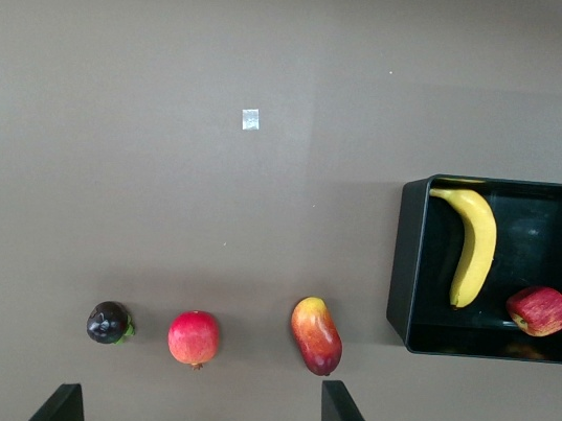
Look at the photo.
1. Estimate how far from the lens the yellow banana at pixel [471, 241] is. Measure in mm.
597 millimetres
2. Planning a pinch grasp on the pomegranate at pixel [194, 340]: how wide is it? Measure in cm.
7.6 centimetres
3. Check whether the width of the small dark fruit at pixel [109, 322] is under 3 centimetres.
No
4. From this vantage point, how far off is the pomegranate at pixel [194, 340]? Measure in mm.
583 millimetres
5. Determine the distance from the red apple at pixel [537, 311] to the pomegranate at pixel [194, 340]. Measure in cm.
50.0 centimetres
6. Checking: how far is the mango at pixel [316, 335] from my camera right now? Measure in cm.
59.7 centimetres
